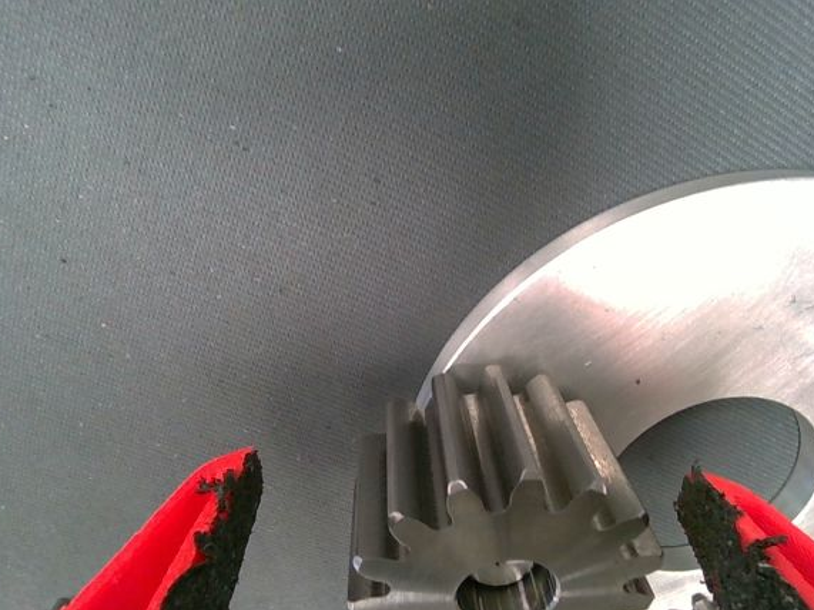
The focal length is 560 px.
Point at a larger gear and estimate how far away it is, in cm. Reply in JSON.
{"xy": [503, 548], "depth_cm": 8.0}
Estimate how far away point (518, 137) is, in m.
0.094
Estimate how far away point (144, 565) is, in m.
0.068
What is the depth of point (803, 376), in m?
0.110
